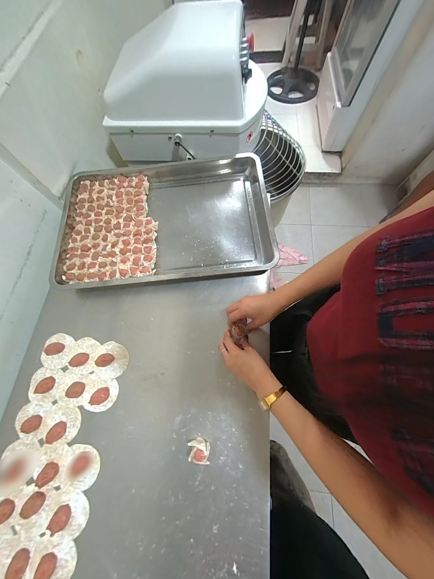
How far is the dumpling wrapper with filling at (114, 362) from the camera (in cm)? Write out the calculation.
Opposite edges: (112, 341), (112, 378)
Physical size ~ 8.9 cm
Size in pixels = 378 - 341 = 37 px
Focal length ~ 200 px
Depth = focal length * physical size / size in pixels = 200 * 8.9 / 37 = 48.1 cm
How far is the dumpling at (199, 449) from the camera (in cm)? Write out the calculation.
Opposite edges: (199, 436), (199, 464)
Physical size ~ 5.7 cm
Size in pixels = 464 - 436 = 28 px
Depth = focal length * physical size / size in pixels = 200 * 5.7 / 28 = 40.7 cm
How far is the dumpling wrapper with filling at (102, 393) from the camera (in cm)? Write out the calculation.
Opposite edges: (83, 397), (117, 397)
Physical size ~ 7.7 cm
Size in pixels = 117 - 83 = 34 px
Depth = focal length * physical size / size in pixels = 200 * 7.7 / 34 = 45.3 cm
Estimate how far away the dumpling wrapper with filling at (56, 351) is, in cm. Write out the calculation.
Opposite edges: (64, 333), (49, 368)
Physical size ~ 9.3 cm
Size in pixels = sqrt((64 - 49)**2 + (368 - 333)**2) = 38 px
Depth = focal length * physical size / size in pixels = 200 * 9.3 / 38 = 48.9 cm
